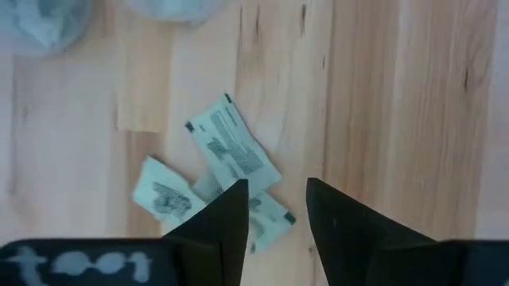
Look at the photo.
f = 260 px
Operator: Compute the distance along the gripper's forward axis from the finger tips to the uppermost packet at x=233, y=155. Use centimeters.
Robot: Around 4.5 cm
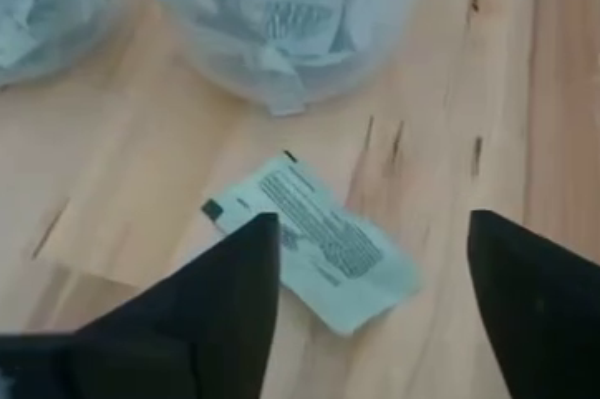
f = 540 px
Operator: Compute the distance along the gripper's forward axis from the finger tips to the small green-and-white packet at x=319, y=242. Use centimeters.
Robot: Around 4.2 cm
